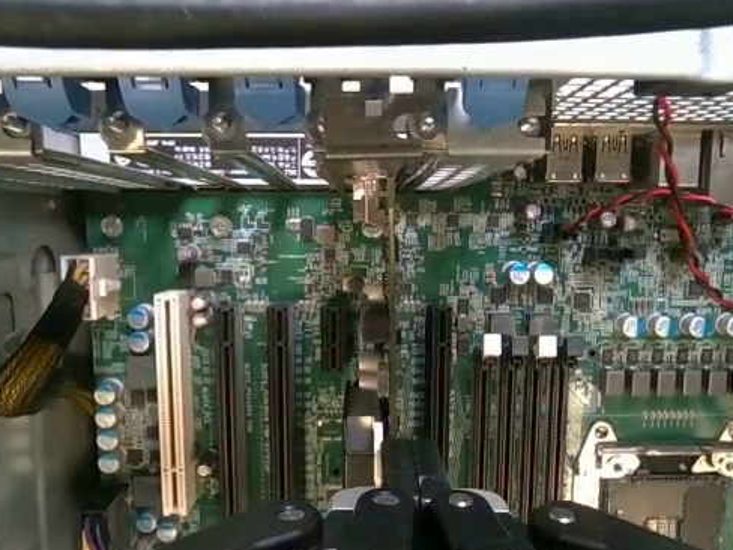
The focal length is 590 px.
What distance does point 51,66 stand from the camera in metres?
0.075

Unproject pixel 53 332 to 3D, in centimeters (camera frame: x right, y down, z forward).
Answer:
(-8.9, 1.7, 16.7)

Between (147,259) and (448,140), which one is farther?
(147,259)

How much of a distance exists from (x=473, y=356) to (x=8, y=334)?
0.541ft

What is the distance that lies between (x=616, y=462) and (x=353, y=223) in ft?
0.463

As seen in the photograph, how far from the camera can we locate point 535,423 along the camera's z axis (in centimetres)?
23.3

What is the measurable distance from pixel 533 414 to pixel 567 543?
0.453ft

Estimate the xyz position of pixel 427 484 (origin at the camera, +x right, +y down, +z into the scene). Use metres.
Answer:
(0.013, 0.046, 0.127)

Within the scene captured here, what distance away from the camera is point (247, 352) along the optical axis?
0.231 meters

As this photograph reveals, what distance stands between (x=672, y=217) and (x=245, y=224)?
0.166 m

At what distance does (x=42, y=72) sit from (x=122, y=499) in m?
0.194

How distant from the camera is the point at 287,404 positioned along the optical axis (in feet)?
0.746

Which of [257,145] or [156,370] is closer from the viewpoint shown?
[257,145]

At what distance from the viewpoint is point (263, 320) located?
231mm

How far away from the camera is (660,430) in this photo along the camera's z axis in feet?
0.777

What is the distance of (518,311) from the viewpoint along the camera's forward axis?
23.3cm

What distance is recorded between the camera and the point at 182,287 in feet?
0.751

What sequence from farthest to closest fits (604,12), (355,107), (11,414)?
(11,414), (355,107), (604,12)

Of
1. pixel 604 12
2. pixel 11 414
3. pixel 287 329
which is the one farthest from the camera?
pixel 287 329

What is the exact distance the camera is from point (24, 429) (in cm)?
19.7

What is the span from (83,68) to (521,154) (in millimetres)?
80

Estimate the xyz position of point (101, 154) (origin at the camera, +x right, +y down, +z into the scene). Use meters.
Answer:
(-0.063, -0.029, 0.142)

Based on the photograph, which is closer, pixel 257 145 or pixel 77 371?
pixel 257 145
